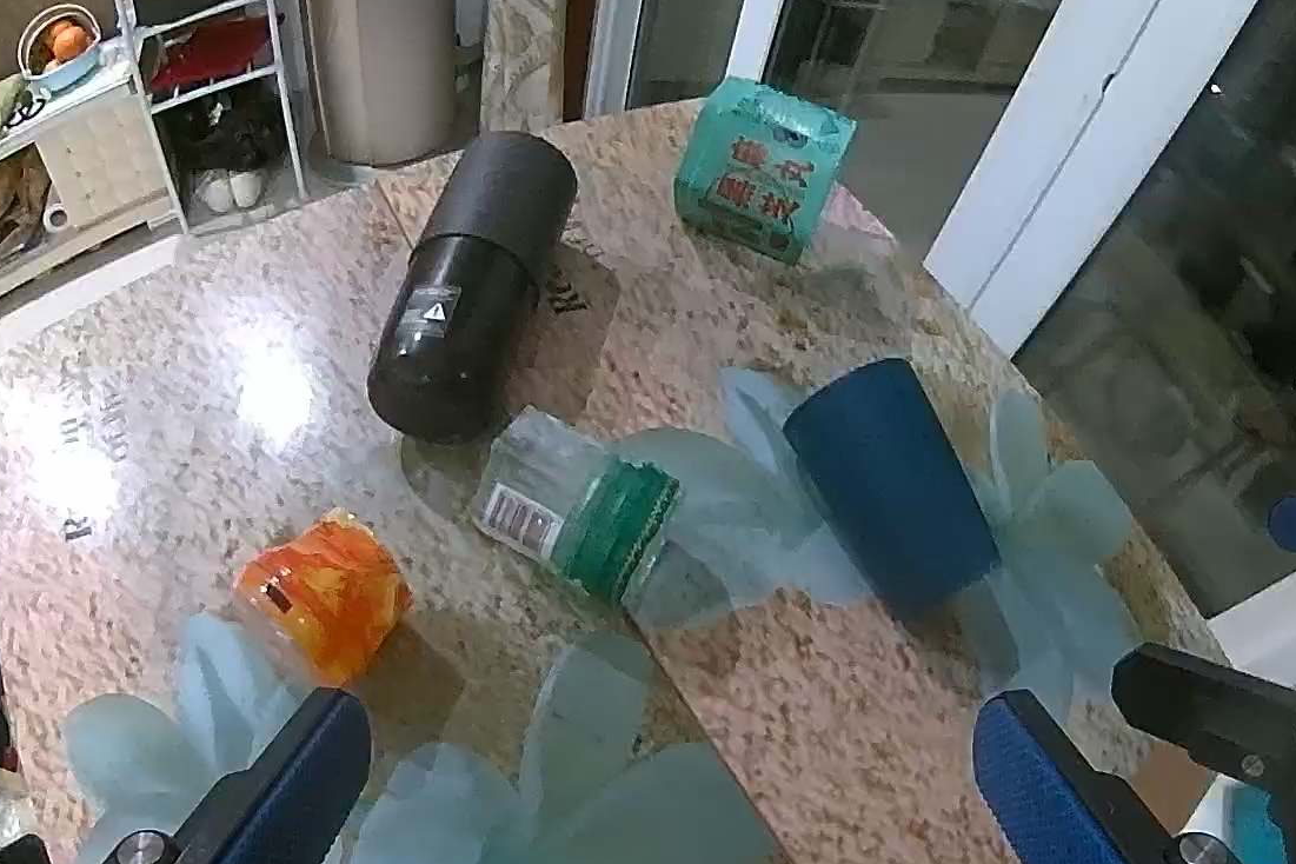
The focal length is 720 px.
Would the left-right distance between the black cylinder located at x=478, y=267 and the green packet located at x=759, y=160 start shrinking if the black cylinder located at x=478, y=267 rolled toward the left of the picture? no
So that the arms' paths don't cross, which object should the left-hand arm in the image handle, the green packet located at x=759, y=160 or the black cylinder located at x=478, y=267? the black cylinder
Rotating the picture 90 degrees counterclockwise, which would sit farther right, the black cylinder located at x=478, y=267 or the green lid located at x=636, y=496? the green lid
